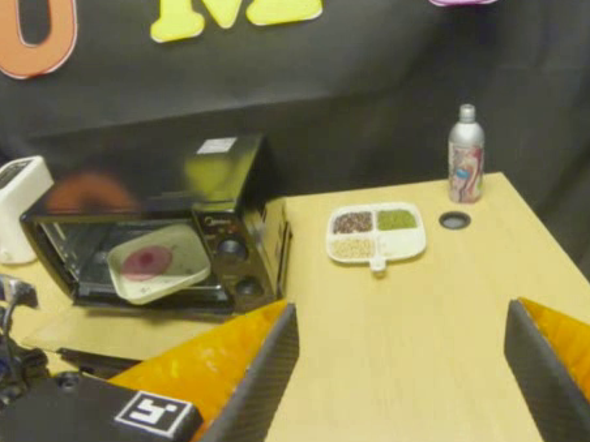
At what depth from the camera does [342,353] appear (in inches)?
19.12

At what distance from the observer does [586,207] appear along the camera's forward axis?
2.903 ft

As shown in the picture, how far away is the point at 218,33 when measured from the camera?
0.73m

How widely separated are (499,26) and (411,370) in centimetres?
71.5

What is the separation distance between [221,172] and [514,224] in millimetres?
467

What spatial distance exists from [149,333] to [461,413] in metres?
0.42

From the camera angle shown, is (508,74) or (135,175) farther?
(508,74)

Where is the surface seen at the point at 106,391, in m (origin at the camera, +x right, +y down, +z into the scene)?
(-0.051, 0.052, 0.091)

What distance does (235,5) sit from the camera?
696mm

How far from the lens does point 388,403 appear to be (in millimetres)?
407

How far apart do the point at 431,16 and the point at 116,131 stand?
2.318ft

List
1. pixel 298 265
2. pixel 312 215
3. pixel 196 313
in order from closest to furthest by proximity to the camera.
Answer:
pixel 196 313
pixel 298 265
pixel 312 215

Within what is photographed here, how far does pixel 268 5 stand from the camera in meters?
0.69

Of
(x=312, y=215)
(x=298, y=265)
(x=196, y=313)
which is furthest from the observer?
(x=312, y=215)

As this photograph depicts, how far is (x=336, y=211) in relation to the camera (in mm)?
737

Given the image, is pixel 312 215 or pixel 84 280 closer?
pixel 84 280

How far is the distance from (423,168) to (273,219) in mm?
407

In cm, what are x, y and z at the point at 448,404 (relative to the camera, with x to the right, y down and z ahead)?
(14.6, 23.2, 38.4)

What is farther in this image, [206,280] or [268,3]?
[268,3]

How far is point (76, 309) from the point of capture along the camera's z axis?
2.085 ft

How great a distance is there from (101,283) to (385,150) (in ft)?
2.03

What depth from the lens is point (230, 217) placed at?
0.47 meters

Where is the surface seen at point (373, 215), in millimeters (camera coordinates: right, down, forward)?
(134, -9, 702)
